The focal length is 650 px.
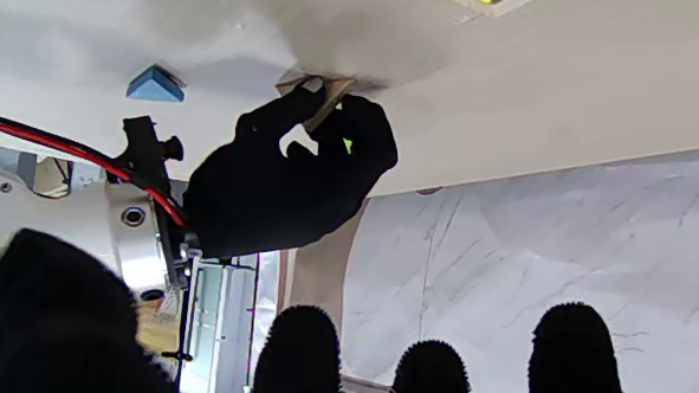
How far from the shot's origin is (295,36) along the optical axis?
0.403 m

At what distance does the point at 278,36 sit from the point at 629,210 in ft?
1.332

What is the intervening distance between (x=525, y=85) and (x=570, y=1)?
0.121 metres

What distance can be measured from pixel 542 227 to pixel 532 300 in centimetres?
8.4

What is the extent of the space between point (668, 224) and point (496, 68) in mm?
302

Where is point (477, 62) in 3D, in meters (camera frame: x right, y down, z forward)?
(0.080, -0.082, 0.400)

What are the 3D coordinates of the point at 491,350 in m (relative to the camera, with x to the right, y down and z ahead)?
(0.173, 0.187, 0.755)

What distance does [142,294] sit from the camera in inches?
16.31

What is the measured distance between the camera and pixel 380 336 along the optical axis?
95.1cm

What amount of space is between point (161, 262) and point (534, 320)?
453 millimetres

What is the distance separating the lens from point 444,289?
0.844m

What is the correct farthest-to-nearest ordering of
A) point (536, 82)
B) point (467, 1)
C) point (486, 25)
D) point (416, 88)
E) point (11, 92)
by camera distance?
point (11, 92) → point (416, 88) → point (536, 82) → point (486, 25) → point (467, 1)

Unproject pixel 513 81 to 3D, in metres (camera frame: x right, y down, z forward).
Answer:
(0.109, -0.075, 0.422)

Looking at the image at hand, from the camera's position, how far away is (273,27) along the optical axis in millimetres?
395

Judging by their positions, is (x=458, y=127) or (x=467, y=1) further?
(x=458, y=127)

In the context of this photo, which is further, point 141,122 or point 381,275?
point 381,275

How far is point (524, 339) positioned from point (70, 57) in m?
0.520

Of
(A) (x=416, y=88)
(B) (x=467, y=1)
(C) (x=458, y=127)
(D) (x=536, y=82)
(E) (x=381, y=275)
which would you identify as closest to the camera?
(B) (x=467, y=1)

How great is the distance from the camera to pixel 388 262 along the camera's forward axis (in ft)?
3.142

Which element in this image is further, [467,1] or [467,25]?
[467,25]

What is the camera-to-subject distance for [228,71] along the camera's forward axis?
479mm

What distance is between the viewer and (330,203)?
1.408ft

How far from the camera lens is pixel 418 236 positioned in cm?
90.5
